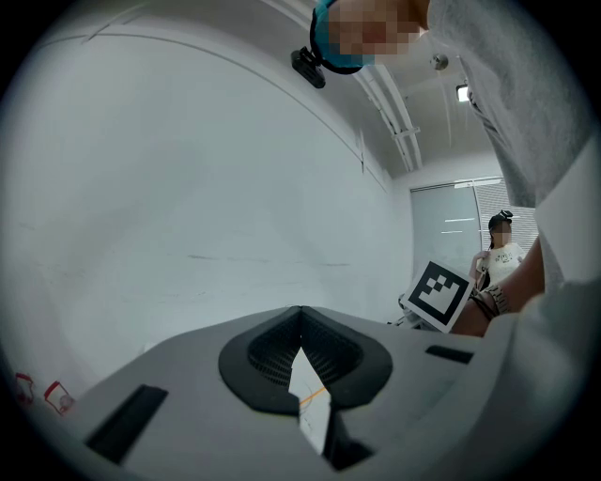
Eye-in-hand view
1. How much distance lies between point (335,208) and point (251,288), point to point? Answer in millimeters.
about 756 mm
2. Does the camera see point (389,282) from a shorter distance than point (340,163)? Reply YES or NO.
NO
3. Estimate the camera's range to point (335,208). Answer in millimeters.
about 982 mm
